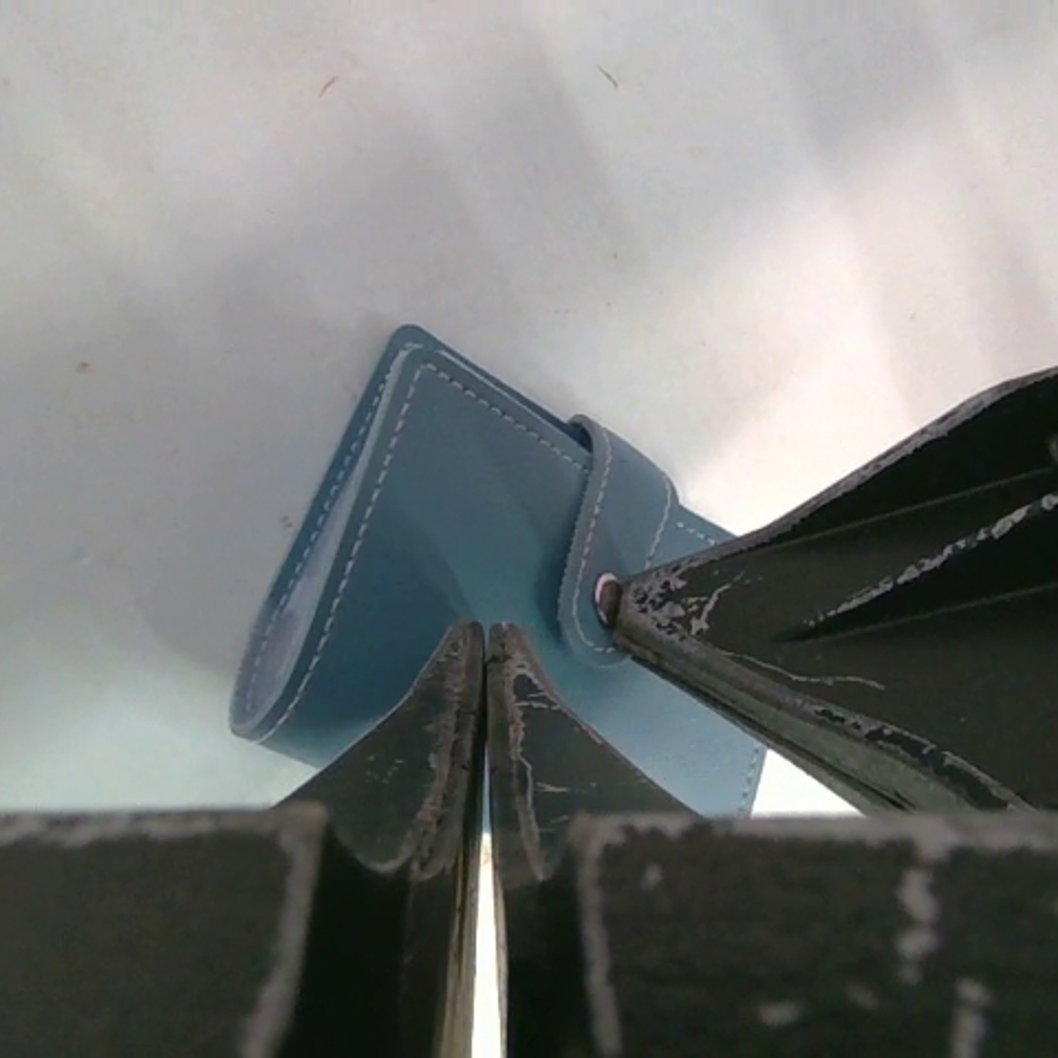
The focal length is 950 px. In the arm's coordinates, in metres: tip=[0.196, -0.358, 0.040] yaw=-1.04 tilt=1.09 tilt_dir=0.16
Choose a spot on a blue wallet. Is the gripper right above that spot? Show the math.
Blue wallet: at (459, 530)
Spot straight below the gripper: (389, 641)
Gap right in the image ≈ -0.001 m
Gap up in the image ≈ 0.019 m
Image right, in the arm's axes = (cos(yaw), sin(yaw)) = (cos(-1.04), sin(-1.04)) = (0.506, -0.862)
Image up, in the arm's axes = (-sin(yaw), cos(yaw)) = (0.862, 0.506)
Move = gap right × image right + gap up × image up = -0.001 × (0.506, -0.862) + 0.019 × (0.862, 0.506) = (0.016, 0.010) m
New position = tip + move = (0.196, -0.358) + (0.016, 0.010) = (0.212, -0.348) m
Distance to move = √(0.016² + 0.010²) = 0.019 m
Lined up (within 0.02 m)? 0.019 < 0.02, so yes
